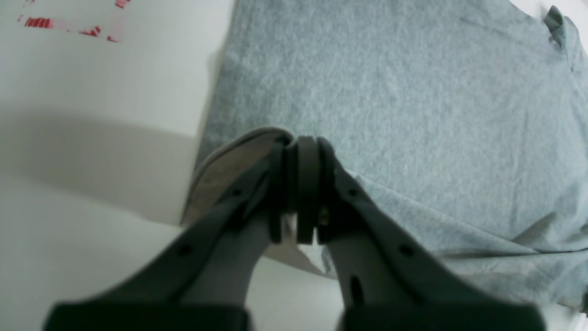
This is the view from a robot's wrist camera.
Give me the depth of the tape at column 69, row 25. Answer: ~17.8cm
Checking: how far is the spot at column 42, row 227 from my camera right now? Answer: ~16.9cm
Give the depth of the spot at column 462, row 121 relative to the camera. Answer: ~27.9cm
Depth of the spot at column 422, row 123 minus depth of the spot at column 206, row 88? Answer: ~5.9cm
